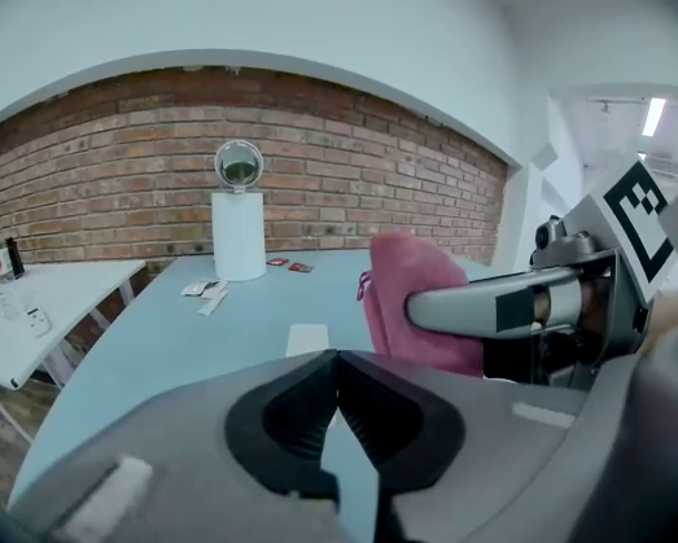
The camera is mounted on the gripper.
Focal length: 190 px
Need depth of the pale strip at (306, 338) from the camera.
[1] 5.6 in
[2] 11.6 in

[2] 11.6 in

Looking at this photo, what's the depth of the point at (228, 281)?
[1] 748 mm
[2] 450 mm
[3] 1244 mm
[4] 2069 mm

[2] 450 mm

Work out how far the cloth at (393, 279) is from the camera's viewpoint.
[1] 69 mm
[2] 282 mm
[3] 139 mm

[3] 139 mm

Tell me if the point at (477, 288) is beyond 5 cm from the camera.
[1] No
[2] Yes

[2] Yes

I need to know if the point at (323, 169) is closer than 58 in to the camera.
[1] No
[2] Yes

[2] Yes

